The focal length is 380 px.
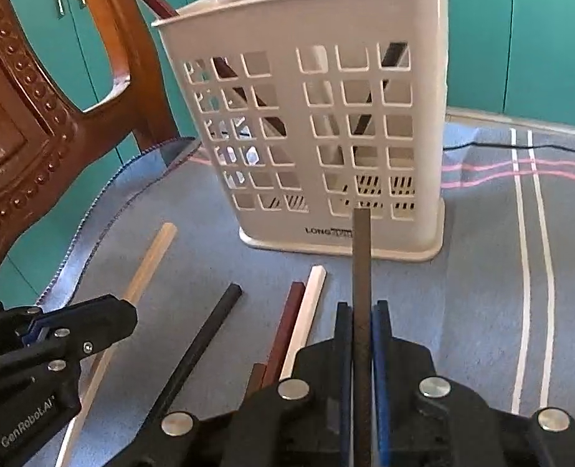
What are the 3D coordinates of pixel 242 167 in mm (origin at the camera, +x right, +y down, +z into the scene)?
(-26, -37, 217)

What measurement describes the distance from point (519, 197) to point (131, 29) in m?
0.354

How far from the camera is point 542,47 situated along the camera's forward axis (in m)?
0.864

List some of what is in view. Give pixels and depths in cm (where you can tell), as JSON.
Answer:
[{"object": "dark grey chopstick", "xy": [362, 261]}, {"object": "white holder", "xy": [320, 112], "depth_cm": 17.3}]

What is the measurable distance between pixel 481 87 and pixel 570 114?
1.064ft

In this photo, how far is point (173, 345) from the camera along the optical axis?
0.212 m

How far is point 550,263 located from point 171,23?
239 millimetres

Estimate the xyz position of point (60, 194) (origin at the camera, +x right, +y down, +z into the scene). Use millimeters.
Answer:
(-178, -27, 259)

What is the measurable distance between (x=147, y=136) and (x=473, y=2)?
3.436ft

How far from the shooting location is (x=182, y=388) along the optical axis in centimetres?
19.1

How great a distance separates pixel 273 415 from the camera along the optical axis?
73 mm

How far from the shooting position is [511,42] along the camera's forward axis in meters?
0.911

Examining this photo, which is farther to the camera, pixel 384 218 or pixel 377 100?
pixel 384 218

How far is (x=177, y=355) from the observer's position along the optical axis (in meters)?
0.207

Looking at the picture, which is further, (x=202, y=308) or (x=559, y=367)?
(x=202, y=308)

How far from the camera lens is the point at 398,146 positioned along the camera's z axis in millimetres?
171

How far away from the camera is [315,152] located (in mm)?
191

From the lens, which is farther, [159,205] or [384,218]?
[159,205]
